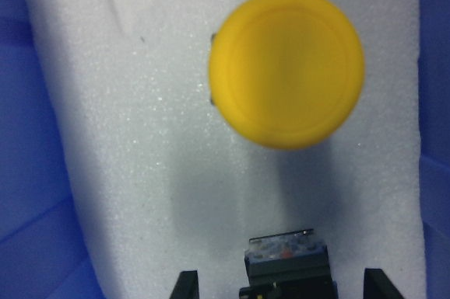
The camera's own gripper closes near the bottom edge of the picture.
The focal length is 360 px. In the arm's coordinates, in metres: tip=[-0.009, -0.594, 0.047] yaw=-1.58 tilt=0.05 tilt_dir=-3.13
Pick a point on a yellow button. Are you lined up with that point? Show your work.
Yellow button: at (286, 58)
Spot straight below the gripper: (279, 285)
Offset right in the picture ≈ -0.002 m
Offset up in the picture ≈ 0.092 m
Picture right, in the arm's axes = (cos(yaw), sin(yaw)) = (cos(-1.58), sin(-1.58)) = (-0.009, -1.000)
Picture up, in the arm's axes = (-sin(yaw), cos(yaw)) = (1.000, -0.009)
Move = offset right · picture right + offset up · picture up = -0.002 · (-0.009, -1.000) + 0.092 · (1.000, -0.009) = (0.092, 0.001) m
New position = tip + move = (-0.009, -0.594) + (0.092, 0.001) = (0.083, -0.593) m
Length of the move = √(0.092² + 0.001²) = 0.092 m
Lined up (within 0.02 m)? 0.092 ≥ 0.02, so no
